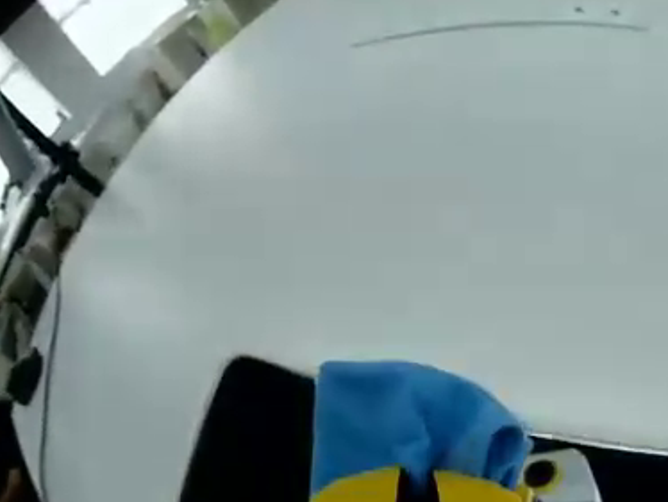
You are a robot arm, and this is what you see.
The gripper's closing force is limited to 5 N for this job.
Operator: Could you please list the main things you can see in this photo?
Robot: In view are a large pale surface, a folded cloth, yellow gripper tips, a black object with a rounded corner, and a thin cable at the left.
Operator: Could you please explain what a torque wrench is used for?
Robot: A torque wrench is used to tighten bolts or nuts to a chosen torque.
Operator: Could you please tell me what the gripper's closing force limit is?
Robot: 5 N
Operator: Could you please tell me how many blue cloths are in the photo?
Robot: There is one blue cloth.
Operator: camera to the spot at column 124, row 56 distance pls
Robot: 374.9 cm
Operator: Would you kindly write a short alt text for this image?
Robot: A tilted wrist-camera view of a blue cloth by a yellow-tipped gripper, with a broad pale surface beyond.
